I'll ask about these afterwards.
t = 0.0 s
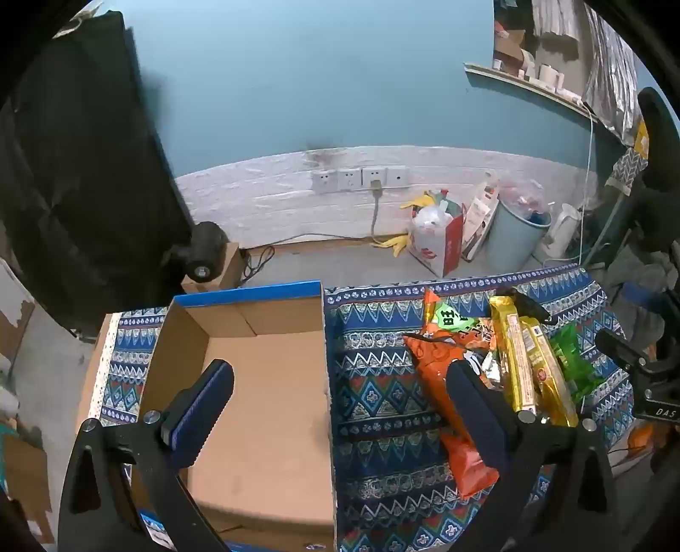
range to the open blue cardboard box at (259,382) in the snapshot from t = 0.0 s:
35 centimeters.
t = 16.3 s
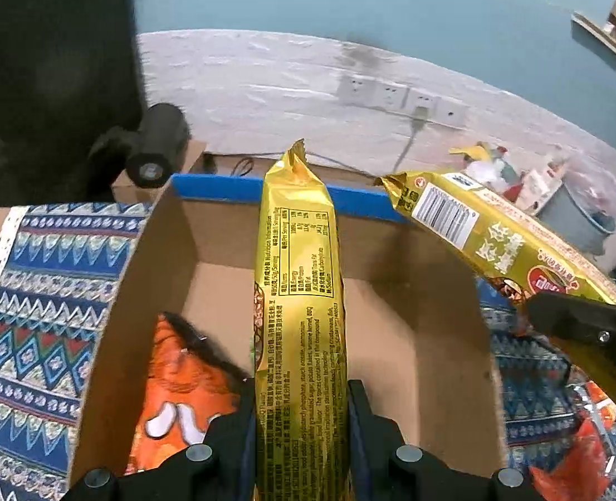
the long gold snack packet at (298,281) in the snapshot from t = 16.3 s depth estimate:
12 centimeters.
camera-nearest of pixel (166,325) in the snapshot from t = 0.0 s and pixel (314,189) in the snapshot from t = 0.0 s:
Pixel (166,325) in the snapshot from t = 0.0 s.
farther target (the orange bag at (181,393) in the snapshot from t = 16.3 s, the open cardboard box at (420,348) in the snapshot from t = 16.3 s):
The open cardboard box.
